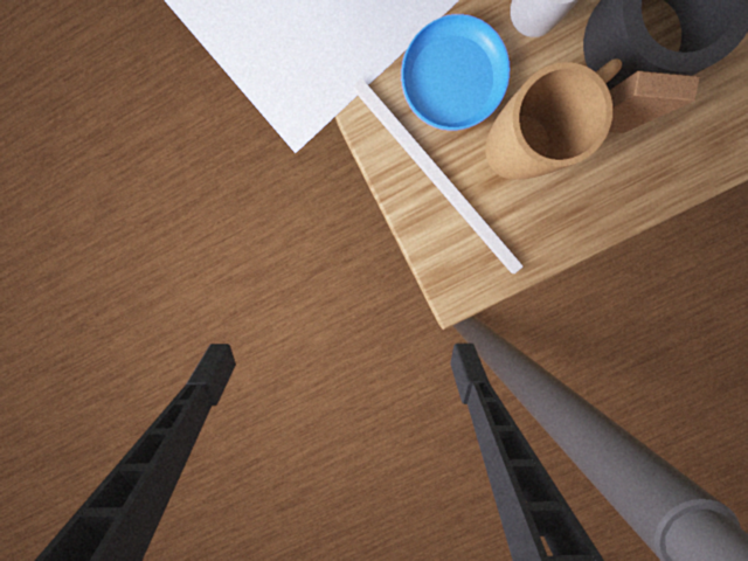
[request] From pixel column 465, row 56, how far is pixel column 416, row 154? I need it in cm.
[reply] 10.0
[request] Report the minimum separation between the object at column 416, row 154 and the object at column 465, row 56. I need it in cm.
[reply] 1.6
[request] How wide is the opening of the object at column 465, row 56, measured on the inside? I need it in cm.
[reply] 9.4
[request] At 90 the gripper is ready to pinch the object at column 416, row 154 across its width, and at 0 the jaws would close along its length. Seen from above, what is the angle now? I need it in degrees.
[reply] 48
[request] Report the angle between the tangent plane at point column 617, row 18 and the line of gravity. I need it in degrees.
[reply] 2
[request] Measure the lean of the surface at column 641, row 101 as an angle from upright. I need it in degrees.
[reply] 2
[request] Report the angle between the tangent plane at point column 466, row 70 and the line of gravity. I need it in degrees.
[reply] 90
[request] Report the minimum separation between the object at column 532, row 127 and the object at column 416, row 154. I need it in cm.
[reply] 3.9
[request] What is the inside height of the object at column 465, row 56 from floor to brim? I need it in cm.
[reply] 1.2
